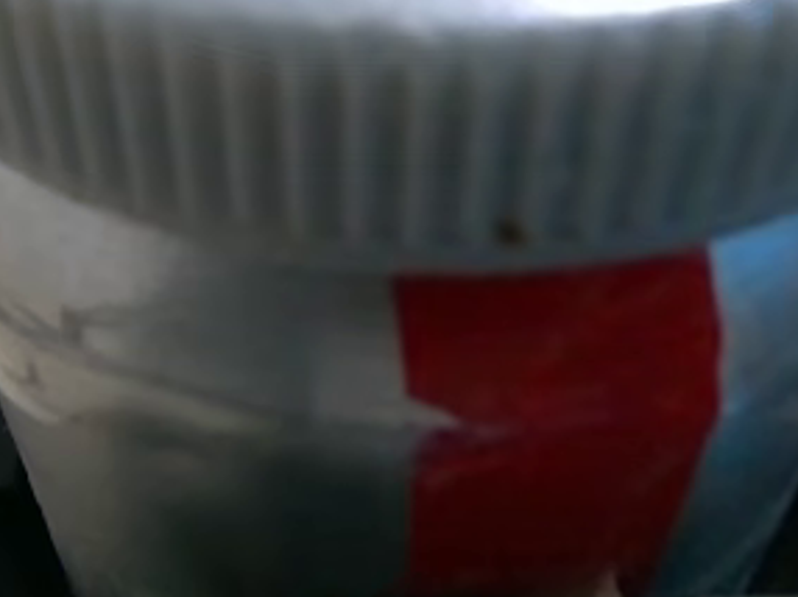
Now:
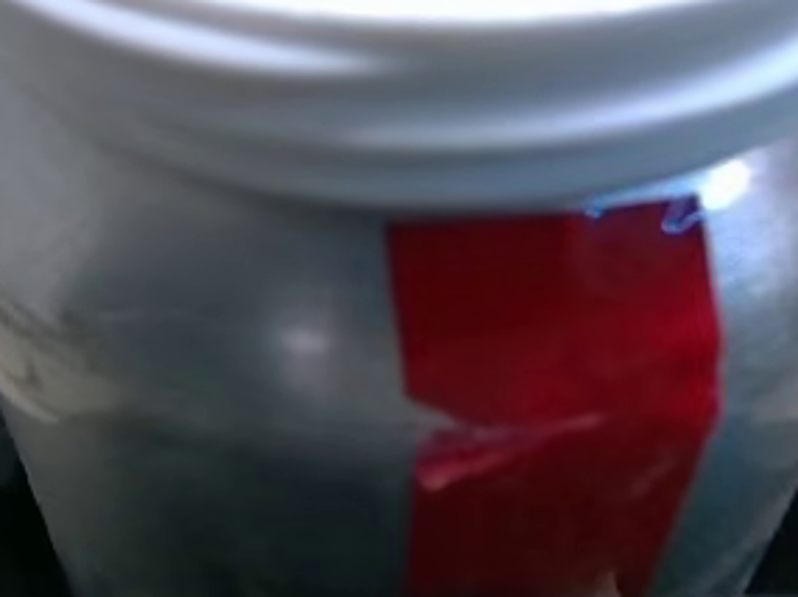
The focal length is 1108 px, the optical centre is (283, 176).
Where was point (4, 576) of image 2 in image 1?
on the gripper
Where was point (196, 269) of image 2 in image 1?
moved
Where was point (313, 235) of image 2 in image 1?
moved
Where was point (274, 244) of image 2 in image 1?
moved
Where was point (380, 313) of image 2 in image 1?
moved
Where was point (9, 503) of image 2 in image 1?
on the gripper
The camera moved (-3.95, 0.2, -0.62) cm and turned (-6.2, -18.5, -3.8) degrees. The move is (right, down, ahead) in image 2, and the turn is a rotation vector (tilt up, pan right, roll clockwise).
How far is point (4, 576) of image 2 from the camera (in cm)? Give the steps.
Same point in image 1: it moves with the camera, so can't triangulate
Depth ~ 8.1 cm
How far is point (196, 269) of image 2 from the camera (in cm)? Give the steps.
Same point in image 1: it moved, so can't triangulate
Depth ~ 5.8 cm
